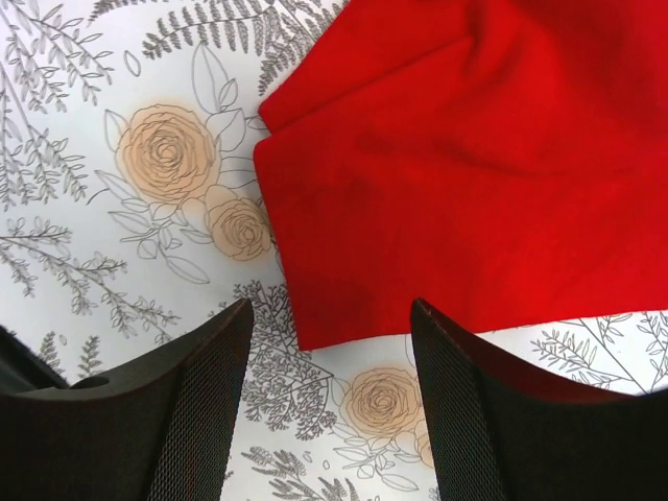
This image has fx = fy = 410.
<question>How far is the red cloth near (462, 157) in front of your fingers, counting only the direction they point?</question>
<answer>5.2 cm</answer>
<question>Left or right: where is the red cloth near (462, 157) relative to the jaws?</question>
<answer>Right</answer>
